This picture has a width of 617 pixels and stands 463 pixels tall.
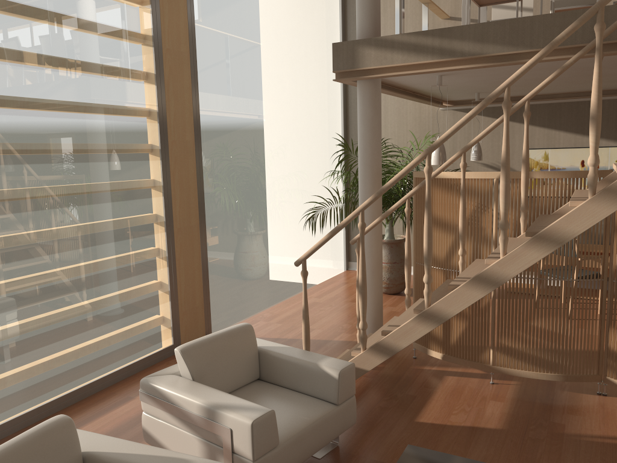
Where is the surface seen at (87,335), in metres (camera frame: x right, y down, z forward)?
(-1.69, 0.80, 4.10)

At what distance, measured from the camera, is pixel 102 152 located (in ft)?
13.6

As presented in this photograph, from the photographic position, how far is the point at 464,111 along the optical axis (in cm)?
729

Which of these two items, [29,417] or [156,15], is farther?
[156,15]

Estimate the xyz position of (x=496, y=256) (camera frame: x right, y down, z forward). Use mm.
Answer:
(1095, 146, 3117)

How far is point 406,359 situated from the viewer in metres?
4.69

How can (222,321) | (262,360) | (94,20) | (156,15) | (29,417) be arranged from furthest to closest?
1. (222,321)
2. (156,15)
3. (94,20)
4. (29,417)
5. (262,360)

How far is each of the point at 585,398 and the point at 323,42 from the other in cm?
550

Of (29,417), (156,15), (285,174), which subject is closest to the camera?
(29,417)

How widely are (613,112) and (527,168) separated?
3691 millimetres

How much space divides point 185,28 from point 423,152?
9.62 feet

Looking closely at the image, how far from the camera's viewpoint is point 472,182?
4.06 meters

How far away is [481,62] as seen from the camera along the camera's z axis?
389 centimetres

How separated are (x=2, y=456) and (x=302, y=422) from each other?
1.42 metres

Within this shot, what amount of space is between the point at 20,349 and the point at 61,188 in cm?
115

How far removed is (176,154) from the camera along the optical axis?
4879mm

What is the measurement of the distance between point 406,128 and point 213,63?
11.0ft

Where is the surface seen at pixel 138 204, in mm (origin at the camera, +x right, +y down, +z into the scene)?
(-1432, -226, 4495)

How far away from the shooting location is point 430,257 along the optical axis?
10.3 ft

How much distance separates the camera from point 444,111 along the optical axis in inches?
292

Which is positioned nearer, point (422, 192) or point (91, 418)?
point (91, 418)

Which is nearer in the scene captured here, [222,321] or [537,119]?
[222,321]

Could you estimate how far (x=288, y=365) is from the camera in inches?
129
